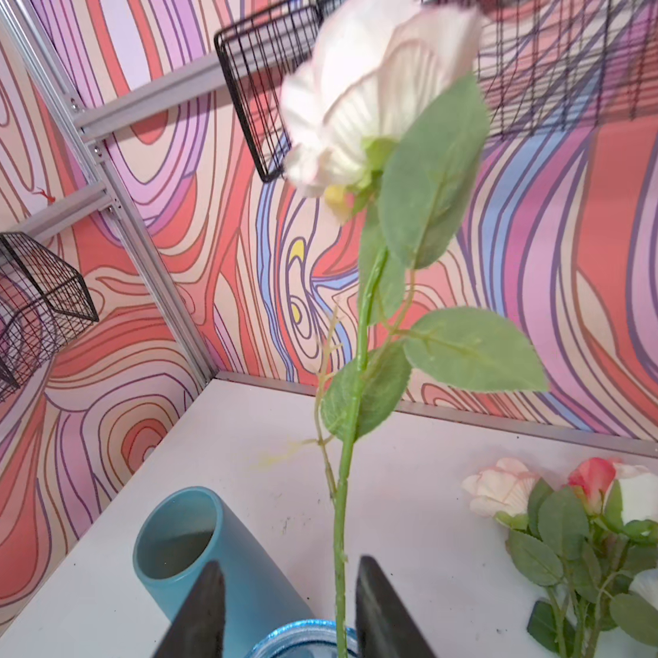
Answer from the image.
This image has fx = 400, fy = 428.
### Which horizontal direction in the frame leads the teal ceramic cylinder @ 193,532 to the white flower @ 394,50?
Right.

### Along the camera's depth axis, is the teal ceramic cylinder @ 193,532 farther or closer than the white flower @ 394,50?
Farther.

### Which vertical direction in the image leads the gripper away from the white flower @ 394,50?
Down.

